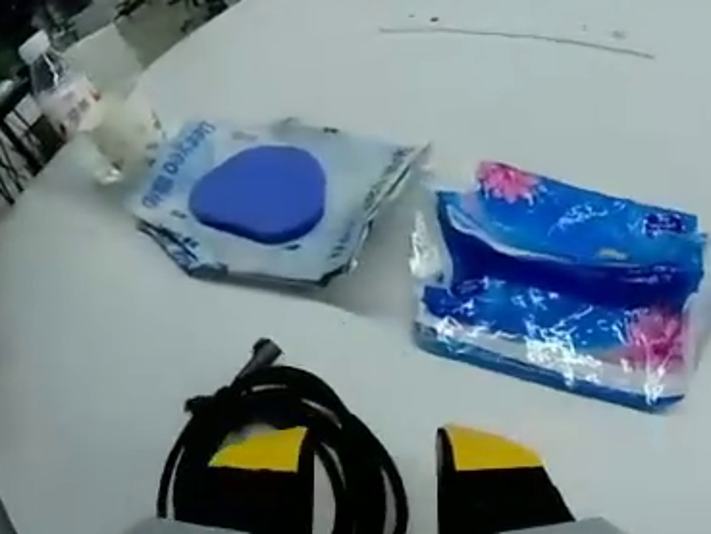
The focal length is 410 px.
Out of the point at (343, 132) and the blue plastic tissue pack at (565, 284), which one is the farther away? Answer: The point at (343, 132) sits farther back.
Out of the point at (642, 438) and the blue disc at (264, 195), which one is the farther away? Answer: The blue disc at (264, 195) sits farther back.
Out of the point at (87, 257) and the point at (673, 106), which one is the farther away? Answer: The point at (87, 257) sits farther back.
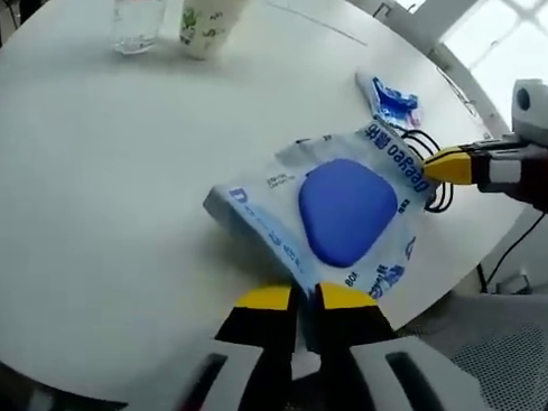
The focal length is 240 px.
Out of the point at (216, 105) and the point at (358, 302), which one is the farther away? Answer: The point at (216, 105) sits farther back.
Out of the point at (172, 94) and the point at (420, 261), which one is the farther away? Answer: The point at (420, 261) sits farther back.
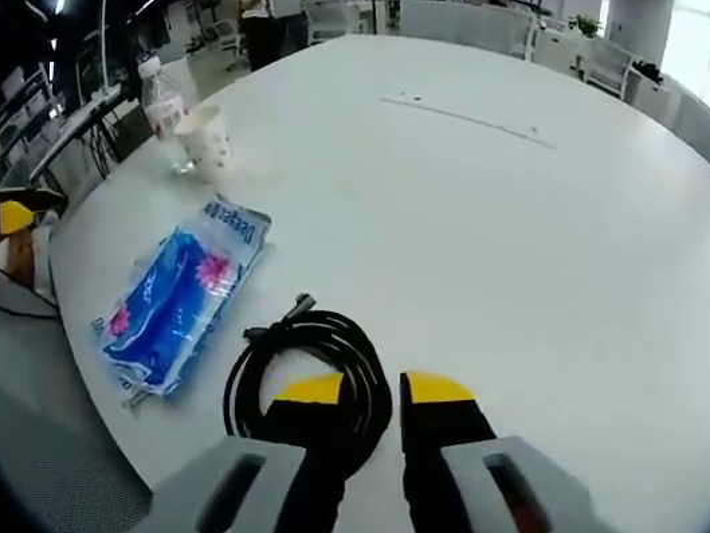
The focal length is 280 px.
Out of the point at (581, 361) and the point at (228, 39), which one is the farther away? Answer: The point at (228, 39) sits farther back.
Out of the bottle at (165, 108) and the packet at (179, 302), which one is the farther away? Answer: The bottle sits farther back.
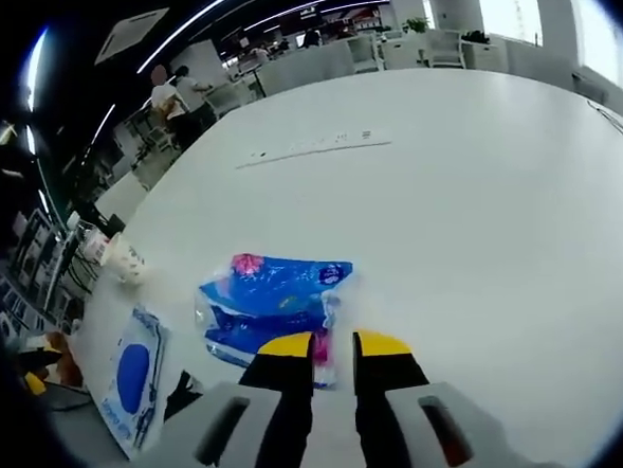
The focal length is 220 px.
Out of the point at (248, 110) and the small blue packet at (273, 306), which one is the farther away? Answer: The point at (248, 110) sits farther back.
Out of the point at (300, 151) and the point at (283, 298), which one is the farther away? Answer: The point at (300, 151) sits farther back.
